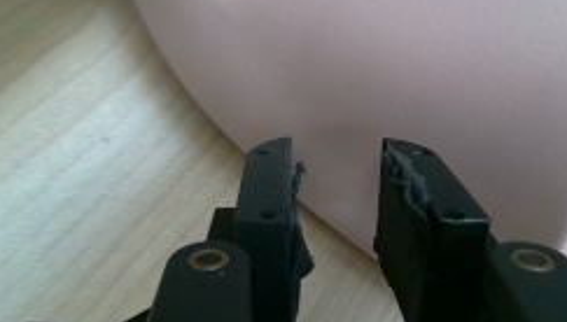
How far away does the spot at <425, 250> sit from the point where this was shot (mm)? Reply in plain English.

Depth: 77 mm.

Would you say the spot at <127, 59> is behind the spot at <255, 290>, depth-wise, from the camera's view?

yes

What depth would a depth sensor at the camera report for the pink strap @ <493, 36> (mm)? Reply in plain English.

82 mm, roughly.

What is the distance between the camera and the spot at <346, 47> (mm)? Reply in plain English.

91 mm.

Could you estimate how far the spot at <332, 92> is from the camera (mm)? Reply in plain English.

Somewhere near 96 mm.

